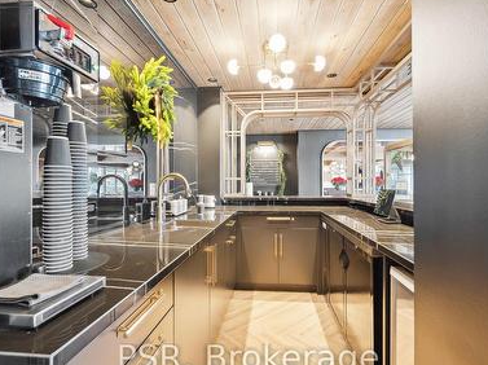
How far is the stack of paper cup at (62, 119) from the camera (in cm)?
107.3
